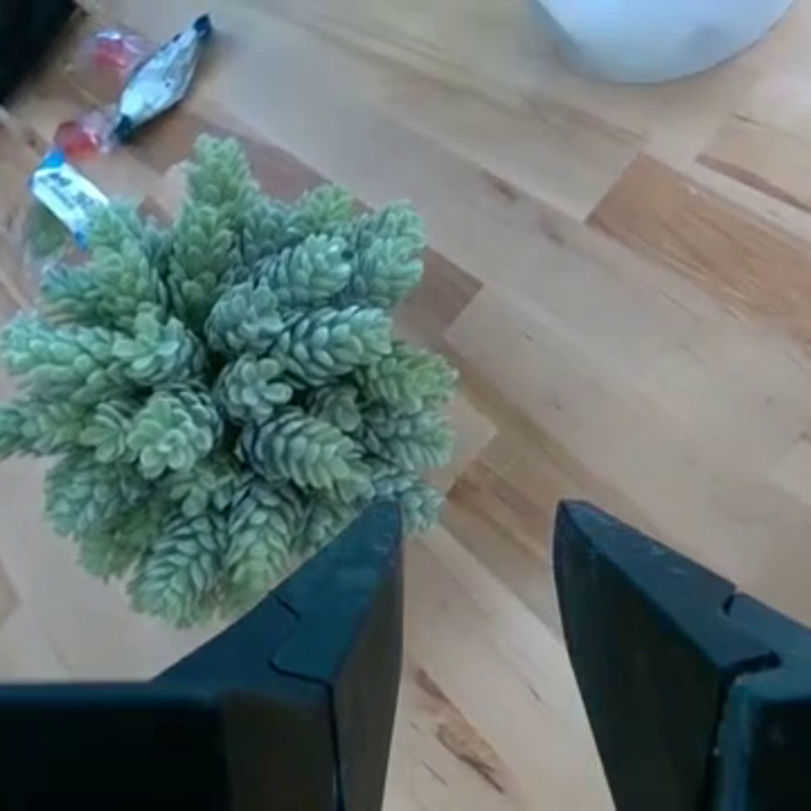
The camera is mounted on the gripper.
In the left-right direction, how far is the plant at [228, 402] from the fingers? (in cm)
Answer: Left: 6.2cm
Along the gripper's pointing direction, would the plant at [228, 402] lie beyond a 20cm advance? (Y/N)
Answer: N
